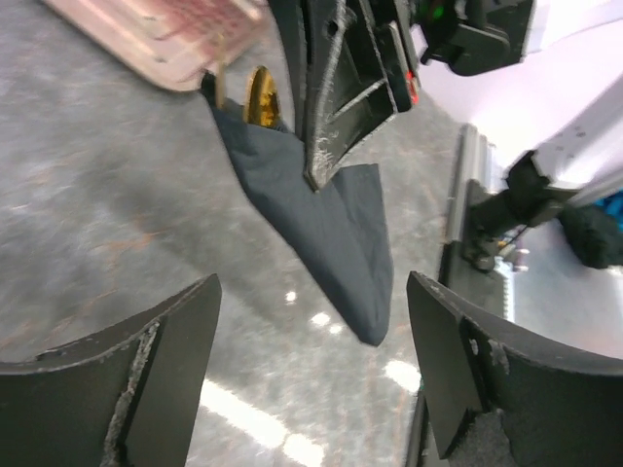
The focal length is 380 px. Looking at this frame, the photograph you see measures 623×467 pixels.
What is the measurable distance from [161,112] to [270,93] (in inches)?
9.52

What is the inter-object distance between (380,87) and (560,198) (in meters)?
0.40

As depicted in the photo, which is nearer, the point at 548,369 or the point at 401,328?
the point at 548,369

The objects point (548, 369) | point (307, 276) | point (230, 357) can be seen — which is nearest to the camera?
point (548, 369)

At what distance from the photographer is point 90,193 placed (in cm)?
29.4

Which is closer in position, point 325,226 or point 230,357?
point 325,226

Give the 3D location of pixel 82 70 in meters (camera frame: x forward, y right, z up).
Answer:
(0.341, -0.212, 0.149)

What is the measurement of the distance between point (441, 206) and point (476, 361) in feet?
1.75

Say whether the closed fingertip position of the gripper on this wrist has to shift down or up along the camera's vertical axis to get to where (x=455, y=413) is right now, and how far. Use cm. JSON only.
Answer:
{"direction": "down", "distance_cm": 2.7}

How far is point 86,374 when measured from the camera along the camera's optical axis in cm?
6.3

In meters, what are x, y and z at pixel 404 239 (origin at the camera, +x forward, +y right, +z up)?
(0.497, 0.114, -0.006)

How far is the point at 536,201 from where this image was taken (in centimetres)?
51.9

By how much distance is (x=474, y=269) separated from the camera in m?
0.55

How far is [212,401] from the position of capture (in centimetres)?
27.5

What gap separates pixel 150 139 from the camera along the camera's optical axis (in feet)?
1.14

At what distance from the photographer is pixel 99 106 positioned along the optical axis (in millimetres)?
334

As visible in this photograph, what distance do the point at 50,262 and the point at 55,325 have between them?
4.5 centimetres

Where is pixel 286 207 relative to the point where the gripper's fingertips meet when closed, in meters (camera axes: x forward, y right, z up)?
(0.039, -0.013, 0.032)

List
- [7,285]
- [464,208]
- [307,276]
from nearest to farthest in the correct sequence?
[7,285]
[307,276]
[464,208]

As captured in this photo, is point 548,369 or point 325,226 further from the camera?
point 325,226

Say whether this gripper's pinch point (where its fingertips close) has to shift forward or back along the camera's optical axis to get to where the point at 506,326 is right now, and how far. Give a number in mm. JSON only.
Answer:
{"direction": "back", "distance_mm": 54}

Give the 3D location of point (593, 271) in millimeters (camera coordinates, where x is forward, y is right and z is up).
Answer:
(834, 610, -81)

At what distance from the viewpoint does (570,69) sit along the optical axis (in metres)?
0.70

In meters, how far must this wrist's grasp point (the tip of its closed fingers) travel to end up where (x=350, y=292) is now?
0.08

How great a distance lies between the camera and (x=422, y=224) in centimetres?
53.8

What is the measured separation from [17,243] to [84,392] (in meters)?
0.25

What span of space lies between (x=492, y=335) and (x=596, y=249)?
0.87 meters
